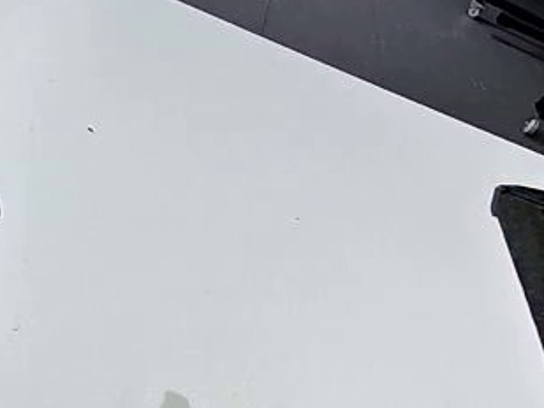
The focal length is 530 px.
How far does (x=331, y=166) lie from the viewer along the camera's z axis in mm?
243

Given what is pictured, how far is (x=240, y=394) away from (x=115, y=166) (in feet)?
0.302

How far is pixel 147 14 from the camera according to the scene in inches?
10.51

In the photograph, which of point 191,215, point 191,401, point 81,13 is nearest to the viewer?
point 191,401

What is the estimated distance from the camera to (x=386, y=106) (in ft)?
0.970

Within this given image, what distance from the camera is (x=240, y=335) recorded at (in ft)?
0.555

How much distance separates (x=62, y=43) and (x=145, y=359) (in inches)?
5.86

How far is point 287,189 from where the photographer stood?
8.73 inches

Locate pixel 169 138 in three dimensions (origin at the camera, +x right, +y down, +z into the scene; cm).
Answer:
(-4.2, -2.7, 21.5)

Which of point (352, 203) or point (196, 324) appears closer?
point (196, 324)

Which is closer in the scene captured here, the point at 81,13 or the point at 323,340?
the point at 323,340

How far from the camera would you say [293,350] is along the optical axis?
0.567 feet

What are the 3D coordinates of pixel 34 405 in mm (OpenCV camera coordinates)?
(-59, 50, 132)

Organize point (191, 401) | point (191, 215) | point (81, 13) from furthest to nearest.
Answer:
1. point (81, 13)
2. point (191, 215)
3. point (191, 401)

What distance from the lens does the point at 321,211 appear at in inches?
8.67

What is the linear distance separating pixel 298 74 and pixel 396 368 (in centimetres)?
16.2

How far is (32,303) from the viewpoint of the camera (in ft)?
0.488

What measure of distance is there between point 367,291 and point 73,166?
0.382ft

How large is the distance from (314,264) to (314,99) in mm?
107

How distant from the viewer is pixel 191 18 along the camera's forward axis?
0.281m

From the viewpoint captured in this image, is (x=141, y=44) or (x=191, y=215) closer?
(x=191, y=215)

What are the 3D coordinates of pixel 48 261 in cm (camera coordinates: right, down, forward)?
(-6.8, 1.7, 15.9)

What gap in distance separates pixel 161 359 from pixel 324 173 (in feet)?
0.379
